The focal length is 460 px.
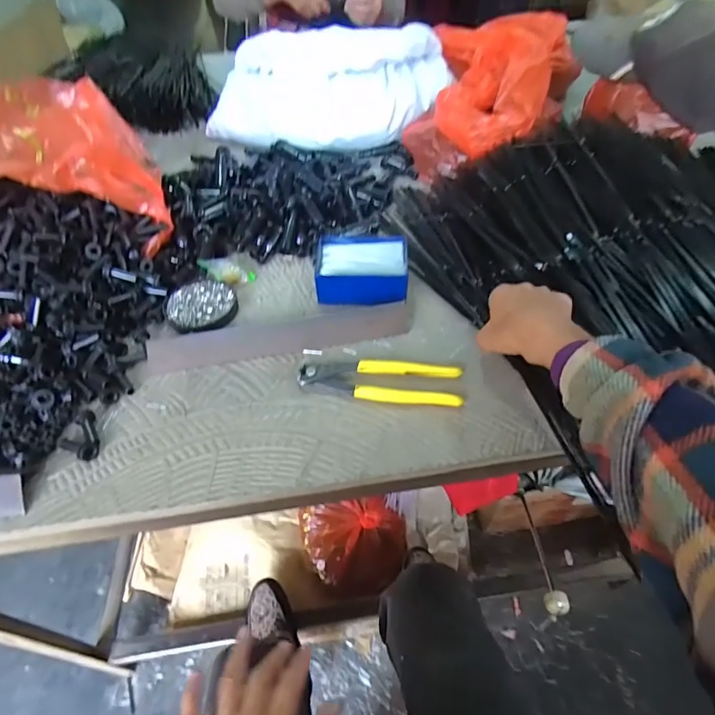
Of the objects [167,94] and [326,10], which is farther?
[326,10]

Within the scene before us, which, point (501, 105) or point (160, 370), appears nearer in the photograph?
point (160, 370)

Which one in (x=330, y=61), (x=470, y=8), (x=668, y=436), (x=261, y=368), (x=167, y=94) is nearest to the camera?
(x=668, y=436)

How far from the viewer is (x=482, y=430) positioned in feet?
1.408

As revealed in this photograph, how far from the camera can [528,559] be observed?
107.5 cm

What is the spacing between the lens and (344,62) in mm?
731

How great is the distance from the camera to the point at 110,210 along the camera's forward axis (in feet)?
1.927

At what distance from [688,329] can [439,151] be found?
450mm

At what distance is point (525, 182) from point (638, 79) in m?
0.317

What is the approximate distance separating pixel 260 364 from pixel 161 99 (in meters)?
0.733

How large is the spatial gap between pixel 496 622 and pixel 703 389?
36.31 inches

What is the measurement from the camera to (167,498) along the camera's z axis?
39.3 centimetres

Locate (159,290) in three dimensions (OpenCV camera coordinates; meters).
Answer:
(-0.243, -0.082, 0.560)

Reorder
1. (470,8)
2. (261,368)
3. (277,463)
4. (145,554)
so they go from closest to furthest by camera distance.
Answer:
(277,463), (261,368), (145,554), (470,8)

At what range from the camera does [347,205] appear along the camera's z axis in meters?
0.673

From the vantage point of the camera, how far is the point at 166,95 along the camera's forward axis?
92.8cm

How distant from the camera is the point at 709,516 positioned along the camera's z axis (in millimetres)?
239

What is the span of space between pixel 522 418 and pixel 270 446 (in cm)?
24.0

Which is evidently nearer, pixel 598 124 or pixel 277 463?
pixel 277 463

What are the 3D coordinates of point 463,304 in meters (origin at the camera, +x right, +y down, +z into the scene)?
(0.122, -0.061, 0.527)

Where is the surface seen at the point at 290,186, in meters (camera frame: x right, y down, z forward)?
(-0.098, -0.251, 0.671)

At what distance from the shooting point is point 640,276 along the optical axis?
458 mm

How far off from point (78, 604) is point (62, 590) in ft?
0.214
